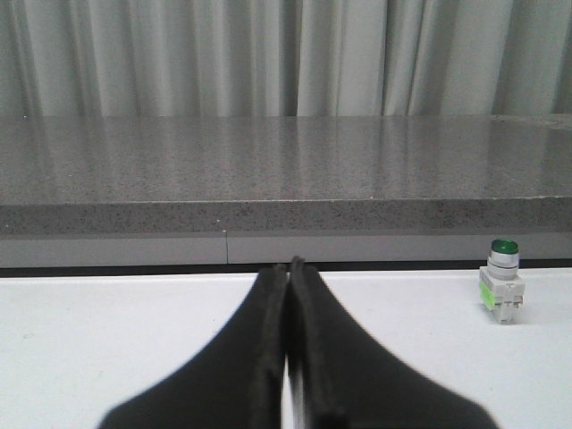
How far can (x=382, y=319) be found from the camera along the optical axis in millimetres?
454

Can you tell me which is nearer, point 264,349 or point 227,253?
point 264,349

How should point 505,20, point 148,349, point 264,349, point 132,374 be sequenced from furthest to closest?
point 505,20, point 148,349, point 132,374, point 264,349

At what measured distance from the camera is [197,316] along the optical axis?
46.0 cm

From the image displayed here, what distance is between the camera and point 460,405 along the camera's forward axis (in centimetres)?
6.0

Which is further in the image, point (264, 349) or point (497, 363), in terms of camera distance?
point (497, 363)

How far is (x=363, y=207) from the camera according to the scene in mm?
515

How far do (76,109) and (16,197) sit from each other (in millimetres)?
683

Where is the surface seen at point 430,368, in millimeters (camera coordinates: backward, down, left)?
(-385, 152, -125)

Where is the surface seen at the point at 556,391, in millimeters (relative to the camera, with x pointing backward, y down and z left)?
(-357, 159, -219)

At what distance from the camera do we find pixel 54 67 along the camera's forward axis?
3.537ft

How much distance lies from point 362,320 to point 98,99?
942mm

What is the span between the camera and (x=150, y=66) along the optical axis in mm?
1085

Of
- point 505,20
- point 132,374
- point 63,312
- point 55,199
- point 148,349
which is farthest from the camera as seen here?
point 505,20

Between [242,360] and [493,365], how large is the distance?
38.6 cm

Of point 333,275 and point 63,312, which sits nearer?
point 63,312

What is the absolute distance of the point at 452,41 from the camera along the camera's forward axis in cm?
112.2

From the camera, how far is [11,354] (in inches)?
15.98

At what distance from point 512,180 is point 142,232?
0.474 meters

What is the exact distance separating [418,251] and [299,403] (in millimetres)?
490

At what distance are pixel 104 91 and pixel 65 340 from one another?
81.0 cm

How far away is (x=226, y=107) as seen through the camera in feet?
3.661

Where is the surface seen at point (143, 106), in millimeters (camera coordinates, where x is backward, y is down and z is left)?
(-1141, -228, 371)
